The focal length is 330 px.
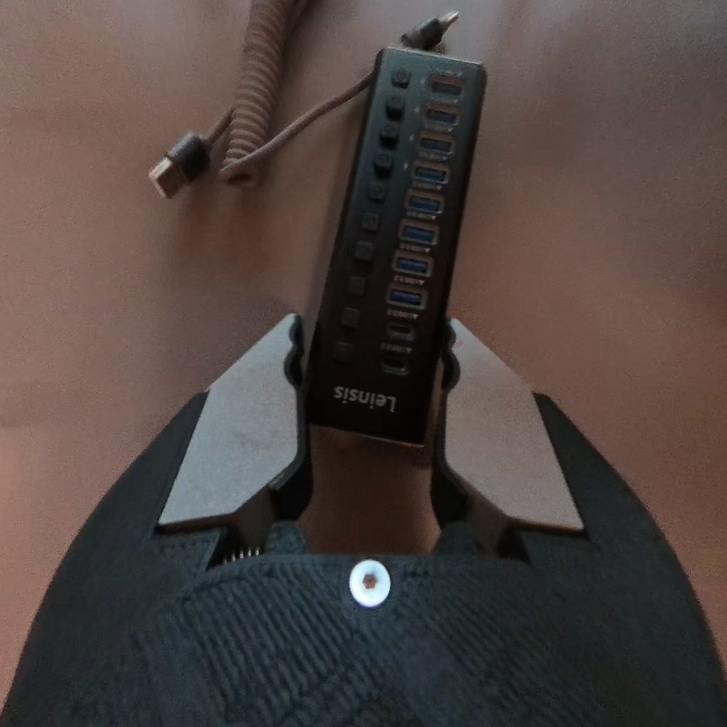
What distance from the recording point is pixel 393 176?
13.6 centimetres

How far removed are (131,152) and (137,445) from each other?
0.14m

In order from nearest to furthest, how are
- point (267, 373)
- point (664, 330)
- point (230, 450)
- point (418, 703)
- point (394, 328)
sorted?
point (418, 703), point (230, 450), point (267, 373), point (394, 328), point (664, 330)

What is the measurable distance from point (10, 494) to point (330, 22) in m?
0.27

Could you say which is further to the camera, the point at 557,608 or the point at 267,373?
the point at 267,373

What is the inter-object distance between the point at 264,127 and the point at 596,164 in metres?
0.16

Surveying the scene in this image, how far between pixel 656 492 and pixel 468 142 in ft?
0.56

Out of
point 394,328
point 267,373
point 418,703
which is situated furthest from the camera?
point 394,328

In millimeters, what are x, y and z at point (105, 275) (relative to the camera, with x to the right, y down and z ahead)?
(-120, -42, 158)

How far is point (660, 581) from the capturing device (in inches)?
2.12

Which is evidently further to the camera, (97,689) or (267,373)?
(267,373)

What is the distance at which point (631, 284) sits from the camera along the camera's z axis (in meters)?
0.15

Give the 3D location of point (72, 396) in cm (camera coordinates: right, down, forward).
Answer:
(-12.9, 1.4, 15.3)

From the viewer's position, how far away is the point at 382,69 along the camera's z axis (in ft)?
0.46

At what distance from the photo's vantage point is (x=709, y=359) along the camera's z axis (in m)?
0.15

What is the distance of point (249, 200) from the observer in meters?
0.16

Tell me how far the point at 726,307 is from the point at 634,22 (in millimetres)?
160

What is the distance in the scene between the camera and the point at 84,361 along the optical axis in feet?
0.51

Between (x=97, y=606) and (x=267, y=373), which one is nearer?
(x=97, y=606)

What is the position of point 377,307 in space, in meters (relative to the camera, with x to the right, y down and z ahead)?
(0.006, -0.023, 0.131)

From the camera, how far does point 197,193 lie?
0.16m

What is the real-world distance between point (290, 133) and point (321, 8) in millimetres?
88

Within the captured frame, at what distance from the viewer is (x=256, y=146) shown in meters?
0.15
